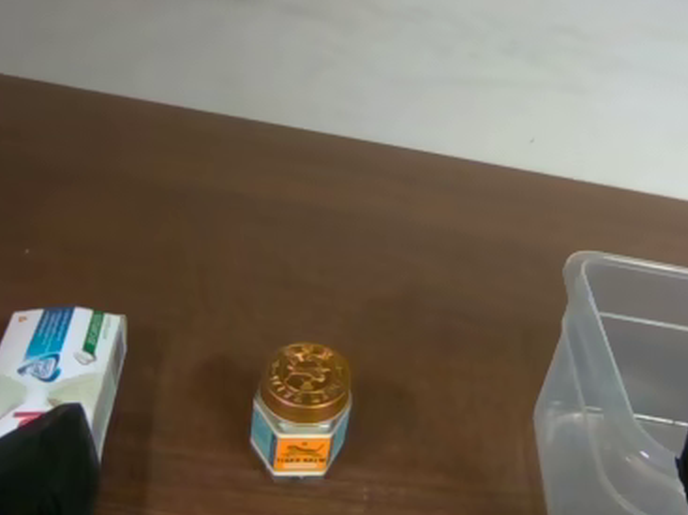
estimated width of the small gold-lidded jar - 1.6 inches.
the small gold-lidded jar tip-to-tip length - 2.3 inches.
